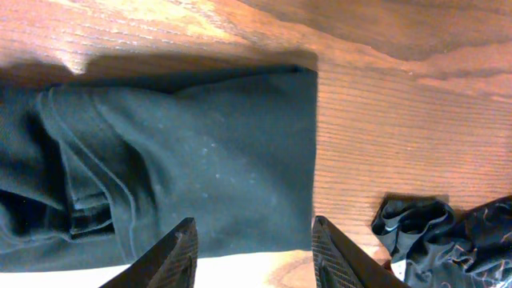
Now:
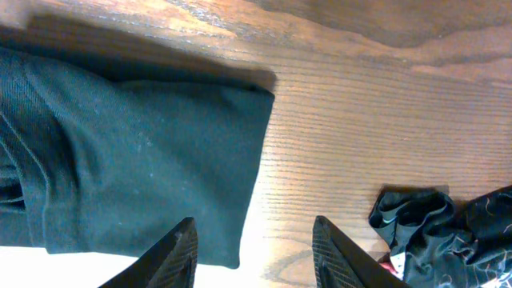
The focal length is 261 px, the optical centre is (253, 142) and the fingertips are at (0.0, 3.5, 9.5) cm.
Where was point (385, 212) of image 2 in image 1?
[387, 219]
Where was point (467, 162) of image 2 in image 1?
[467, 172]
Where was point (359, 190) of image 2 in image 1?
[363, 197]
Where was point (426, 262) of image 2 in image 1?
[426, 269]
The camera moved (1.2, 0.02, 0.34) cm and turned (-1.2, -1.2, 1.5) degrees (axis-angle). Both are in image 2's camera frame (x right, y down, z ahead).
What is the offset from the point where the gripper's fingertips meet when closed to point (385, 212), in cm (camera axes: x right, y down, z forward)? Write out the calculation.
Same point in image 1: (387, 219)
Lens distortion: small, but the parallax is too slight for a reliable depth
Depth: about 23.7 cm
Right of the camera = (x - centre x) * depth / focal length = (385 - 253) * 23.7 / 261 = 12.0 cm
Down from the camera = (y - centre y) * depth / focal length = (212 - 142) * 23.7 / 261 = 6.4 cm
Offset = (right, down, depth) - fingertips = (12.0, 6.4, 23.7) - (0.0, 3.5, 9.5) = (12.0, 2.9, 14.2) cm
Is that point where the fingertips would close? no
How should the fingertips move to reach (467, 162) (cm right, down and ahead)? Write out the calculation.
Same point in image 1: (467, 172)
Lens distortion: small
Corrected for the turn = (467, 172) rotated by (1.2, 1.2, -1.5) degrees = (477, 161)
Disparity in x = 477 - 467 = 10 px
Pixels from centre = 477 - 253 = 224 px
Depth = (focal length * move right - pixels from centre * move ahead) / disparity = (261 * 1.2 - 224 * 0.34) / 10 = (313.2 - 76.16) / 10 = 237.04 / 10 = 23.7 cm
Right of the camera: about 19.7 cm
Down from the camera: about 1.8 cm
Offset = (right, down, depth) - fingertips = (19.7, 1.8, 23.7) - (0.0, 3.5, 9.5) = (19.7, -1.7, 14.2) cm
Is that point where the fingertips would close? no
